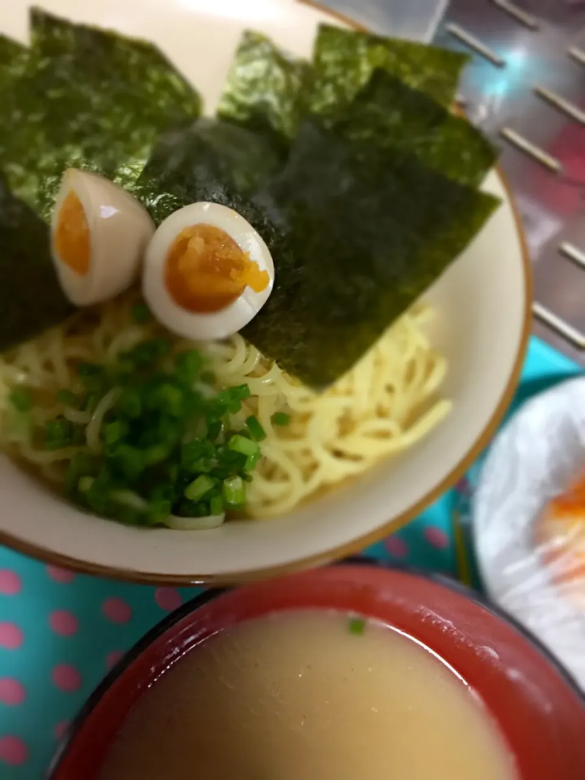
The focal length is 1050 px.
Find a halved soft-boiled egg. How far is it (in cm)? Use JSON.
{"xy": [206, 272], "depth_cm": 34.5}
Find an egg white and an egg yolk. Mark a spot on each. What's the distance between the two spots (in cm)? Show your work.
Egg white: at (228, 312), depth ≈ 35.5 cm
Egg yolk: at (209, 270), depth ≈ 34.6 cm
Offset in the image plane ≈ 1.4 cm
Depth offset = 35.5 - 34.6 = 0.9 cm
Straight-line distance = sqrt(offset in the image plane^2 + depth offset^2) = sqrt(1.4^2 + 0.9^2) = 1.7 cm
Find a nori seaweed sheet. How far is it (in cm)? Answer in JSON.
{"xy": [355, 250], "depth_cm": 37.4}
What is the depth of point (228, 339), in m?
0.367
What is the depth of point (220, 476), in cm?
34.0
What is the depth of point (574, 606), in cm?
36.8
